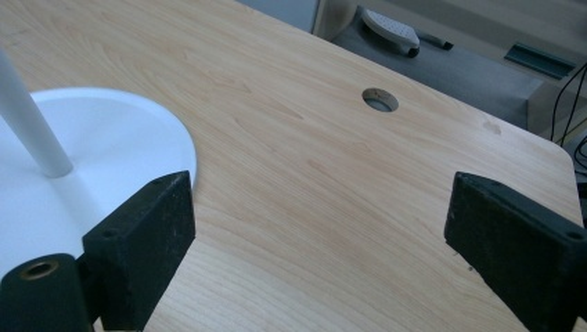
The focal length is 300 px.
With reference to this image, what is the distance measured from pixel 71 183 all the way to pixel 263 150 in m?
0.162

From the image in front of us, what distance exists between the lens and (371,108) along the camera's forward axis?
37.9cm

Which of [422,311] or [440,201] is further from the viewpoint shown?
[440,201]

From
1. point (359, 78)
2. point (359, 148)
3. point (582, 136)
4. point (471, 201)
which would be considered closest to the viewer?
point (471, 201)

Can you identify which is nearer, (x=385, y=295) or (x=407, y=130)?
(x=385, y=295)

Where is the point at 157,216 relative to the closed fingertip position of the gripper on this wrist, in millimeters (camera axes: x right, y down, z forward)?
(-42, 6, -39)

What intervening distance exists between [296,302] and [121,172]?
17.4 cm

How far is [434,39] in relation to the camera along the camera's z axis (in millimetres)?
2021

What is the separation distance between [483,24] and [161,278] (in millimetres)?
1422

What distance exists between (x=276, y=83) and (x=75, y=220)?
0.255 metres

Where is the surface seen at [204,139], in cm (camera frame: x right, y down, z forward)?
(-8.8, -2.7, 29.8)

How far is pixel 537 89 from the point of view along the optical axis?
1698mm

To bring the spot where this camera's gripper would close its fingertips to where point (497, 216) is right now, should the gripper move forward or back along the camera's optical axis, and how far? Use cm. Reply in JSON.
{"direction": "back", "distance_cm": 3.6}

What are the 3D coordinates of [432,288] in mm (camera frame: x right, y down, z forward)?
(111, 98, 239)

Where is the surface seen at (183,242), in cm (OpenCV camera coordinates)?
(-3.3, 2.3, 8.9)

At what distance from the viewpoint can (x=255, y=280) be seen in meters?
0.219

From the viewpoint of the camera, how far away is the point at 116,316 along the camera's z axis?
0.062m

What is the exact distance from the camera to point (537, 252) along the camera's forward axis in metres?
0.066

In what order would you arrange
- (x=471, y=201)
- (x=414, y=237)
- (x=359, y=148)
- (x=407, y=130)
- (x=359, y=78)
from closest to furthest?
(x=471, y=201)
(x=414, y=237)
(x=359, y=148)
(x=407, y=130)
(x=359, y=78)

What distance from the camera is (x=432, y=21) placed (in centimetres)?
121.2

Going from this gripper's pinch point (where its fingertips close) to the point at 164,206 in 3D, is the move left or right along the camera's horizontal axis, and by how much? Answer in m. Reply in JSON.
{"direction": "left", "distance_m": 0.042}

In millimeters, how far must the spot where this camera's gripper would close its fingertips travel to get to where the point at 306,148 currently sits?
203

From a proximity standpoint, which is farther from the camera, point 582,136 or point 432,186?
point 582,136

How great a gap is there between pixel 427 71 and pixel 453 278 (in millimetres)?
1738

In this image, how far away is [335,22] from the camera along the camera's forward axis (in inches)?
65.23

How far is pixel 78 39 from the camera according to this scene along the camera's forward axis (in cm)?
36.8

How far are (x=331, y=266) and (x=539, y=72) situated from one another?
1378mm
